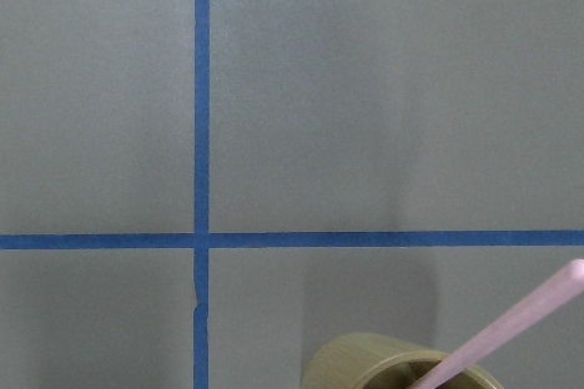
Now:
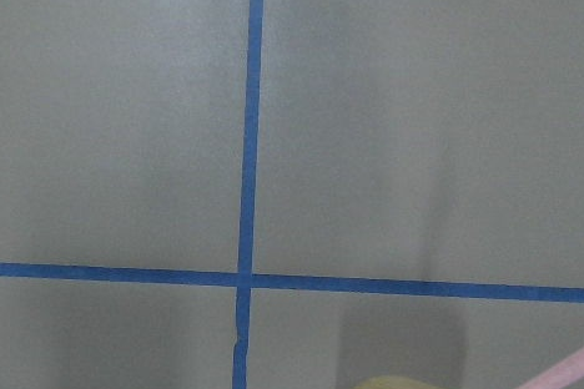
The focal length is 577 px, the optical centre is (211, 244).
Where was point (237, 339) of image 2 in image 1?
[197, 303]
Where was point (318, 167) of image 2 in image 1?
[275, 116]
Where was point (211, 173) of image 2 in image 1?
[161, 129]
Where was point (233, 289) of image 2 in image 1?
[191, 251]
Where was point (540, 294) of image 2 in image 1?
[516, 239]
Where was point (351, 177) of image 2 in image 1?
[310, 125]
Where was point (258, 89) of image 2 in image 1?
[208, 35]
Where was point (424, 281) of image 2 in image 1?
[392, 231]
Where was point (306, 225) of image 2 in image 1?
[264, 178]
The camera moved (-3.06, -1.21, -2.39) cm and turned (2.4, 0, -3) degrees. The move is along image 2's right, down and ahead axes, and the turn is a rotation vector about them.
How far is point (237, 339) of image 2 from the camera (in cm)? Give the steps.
Match in image 1: (197, 303)
Lens distortion: small
Corrected for the turn = (197, 303) rotated by (-2.4, 0, 3) degrees = (193, 327)
Parallax in x = 193 - 237 = -44 px
Pixels from centre = 193 - 211 = -18 px
Depth = (focal length * move right - pixels from centre * move ahead) / parallax = (577 * (-3.06) - (-18) * (-2.39)) / (-44) = (-1765.62 - 43.02) / (-44) = -1808.64 / (-44) = 41.1 cm
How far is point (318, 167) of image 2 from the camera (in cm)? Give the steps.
Match in image 1: (275, 116)
Lens distortion: small
Corrected for the turn = (275, 116) rotated by (-2.4, 0, 3) degrees = (280, 145)
Parallax in x = 280 - 318 = -38 px
Pixels from centre = 280 - 211 = 69 px
Depth = (focal length * move right - pixels from centre * move ahead) / parallax = (577 * (-3.06) - 69 * (-2.39)) / (-38) = (-1765.62 - (-164.91)) / (-38) = -1600.71 / (-38) = 42.1 cm
